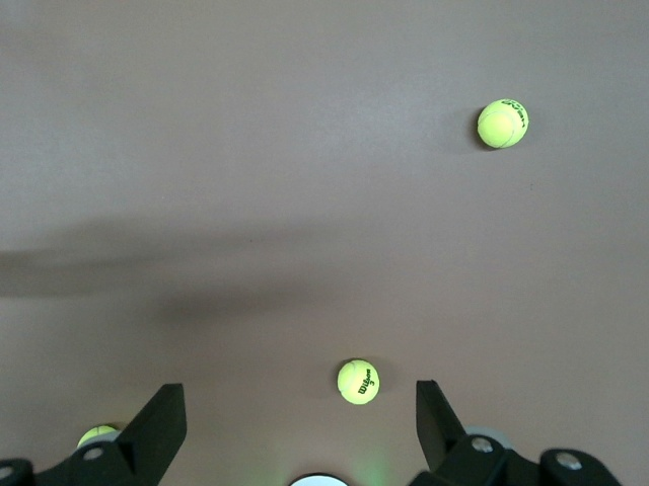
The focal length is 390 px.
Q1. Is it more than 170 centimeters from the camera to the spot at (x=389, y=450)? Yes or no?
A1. No

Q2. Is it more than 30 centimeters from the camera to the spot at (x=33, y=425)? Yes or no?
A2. Yes

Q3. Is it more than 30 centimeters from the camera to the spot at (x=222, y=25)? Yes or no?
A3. Yes

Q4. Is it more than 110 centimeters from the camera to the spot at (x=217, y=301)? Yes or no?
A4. No

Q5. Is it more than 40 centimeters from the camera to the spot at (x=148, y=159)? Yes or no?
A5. Yes

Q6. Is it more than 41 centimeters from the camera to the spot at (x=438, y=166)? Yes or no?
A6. Yes

